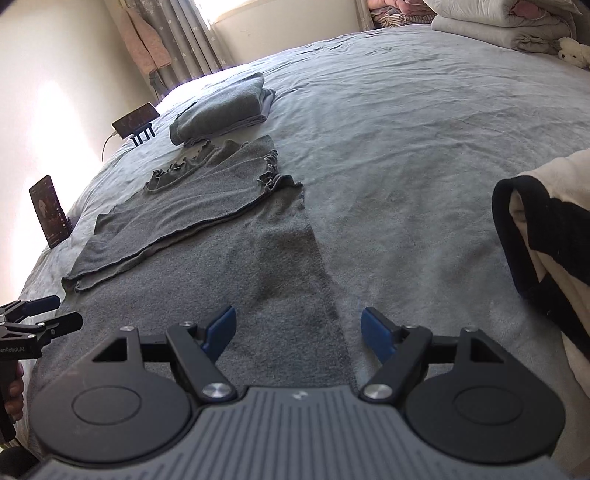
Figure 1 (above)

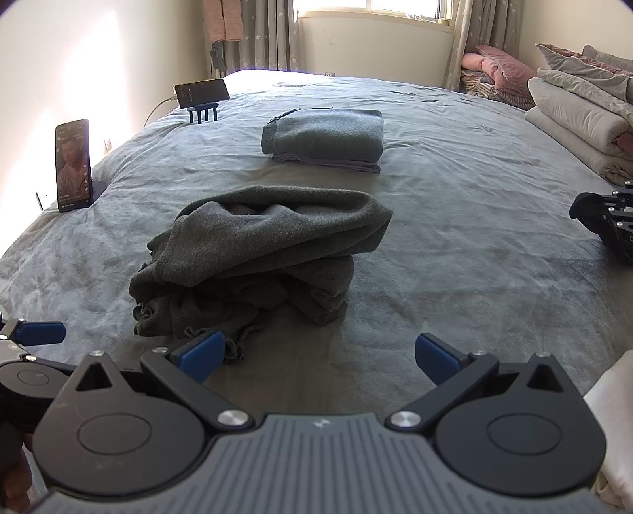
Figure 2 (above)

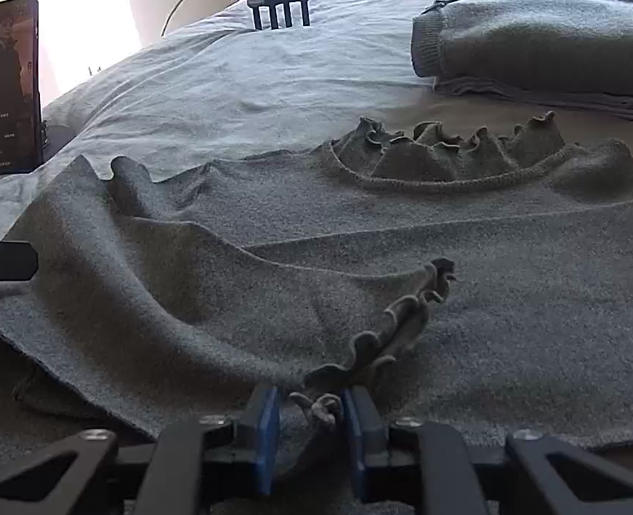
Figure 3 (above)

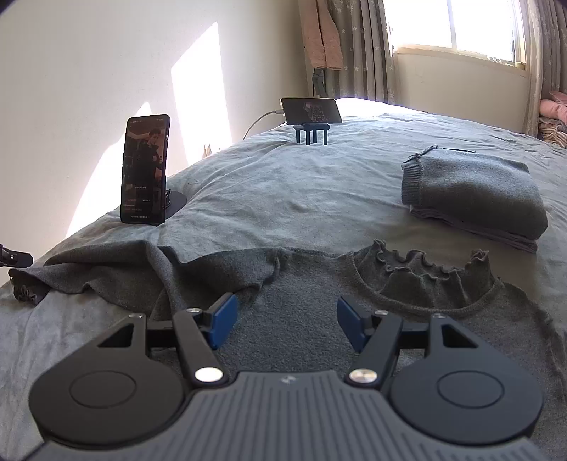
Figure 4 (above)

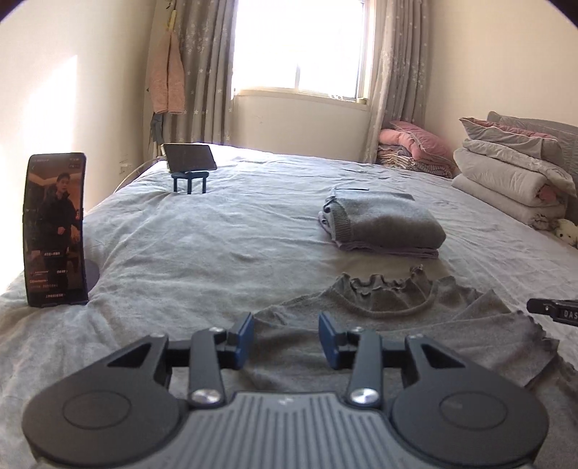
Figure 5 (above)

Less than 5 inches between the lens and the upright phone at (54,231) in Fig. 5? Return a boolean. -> False
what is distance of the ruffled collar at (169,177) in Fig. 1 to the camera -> 16.0 inches
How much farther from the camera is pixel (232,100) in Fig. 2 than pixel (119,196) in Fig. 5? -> 15.2 inches
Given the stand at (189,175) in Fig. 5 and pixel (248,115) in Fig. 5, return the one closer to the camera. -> The stand at (189,175) in Fig. 5
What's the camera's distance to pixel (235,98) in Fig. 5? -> 80.6 inches
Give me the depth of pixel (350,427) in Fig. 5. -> 1.9 inches
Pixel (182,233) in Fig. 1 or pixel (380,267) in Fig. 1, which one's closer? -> Pixel (380,267) in Fig. 1
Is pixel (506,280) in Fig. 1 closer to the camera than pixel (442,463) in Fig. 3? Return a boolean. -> False
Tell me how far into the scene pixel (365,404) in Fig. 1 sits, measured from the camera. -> 2.1 inches
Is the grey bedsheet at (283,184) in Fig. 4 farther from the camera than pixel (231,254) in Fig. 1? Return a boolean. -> True
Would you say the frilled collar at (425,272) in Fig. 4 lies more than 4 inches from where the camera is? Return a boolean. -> True
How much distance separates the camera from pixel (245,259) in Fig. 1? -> 9.0 inches
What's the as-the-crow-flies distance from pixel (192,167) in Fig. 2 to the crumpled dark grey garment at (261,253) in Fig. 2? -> 14.2 inches
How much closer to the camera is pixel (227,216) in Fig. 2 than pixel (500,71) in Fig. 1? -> 7.4 inches
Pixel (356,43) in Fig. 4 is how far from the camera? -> 66.8 inches
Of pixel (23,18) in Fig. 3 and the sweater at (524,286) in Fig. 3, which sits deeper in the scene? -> Pixel (23,18) in Fig. 3
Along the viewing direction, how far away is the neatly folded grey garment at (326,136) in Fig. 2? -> 17.1 inches
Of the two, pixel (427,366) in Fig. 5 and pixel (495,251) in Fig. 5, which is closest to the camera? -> Pixel (427,366) in Fig. 5
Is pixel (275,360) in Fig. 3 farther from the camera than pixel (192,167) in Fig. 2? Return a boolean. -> False
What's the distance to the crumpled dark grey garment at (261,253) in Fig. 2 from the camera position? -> 7.7 inches
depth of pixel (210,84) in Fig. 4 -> 49.3 inches
